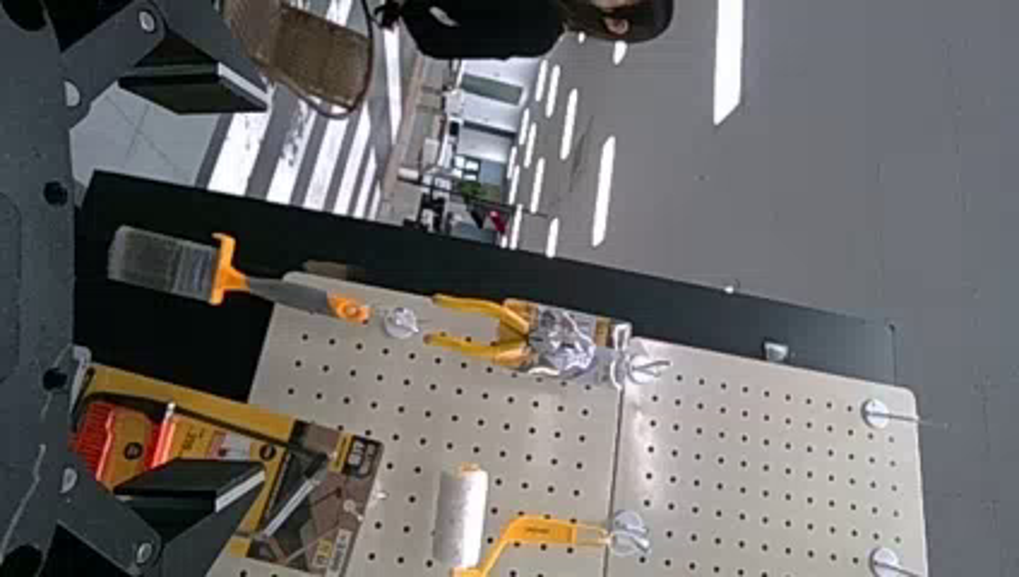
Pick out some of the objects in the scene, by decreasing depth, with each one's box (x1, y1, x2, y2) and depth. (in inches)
1. metal pegboard hook: [860, 399, 949, 430]; 25.6 in
2. white pegboard: [608, 341, 928, 577]; 23.8 in
3. metal pegboard hook: [618, 353, 673, 385]; 23.7 in
4. white pegboard: [250, 274, 620, 577]; 22.6 in
5. metal pegboard hook: [380, 308, 423, 339]; 22.1 in
6. metal pegboard hook: [608, 510, 651, 558]; 22.0 in
7. yellow handled pliers: [425, 296, 531, 368]; 19.9 in
8. white paint roller: [433, 464, 488, 567]; 17.4 in

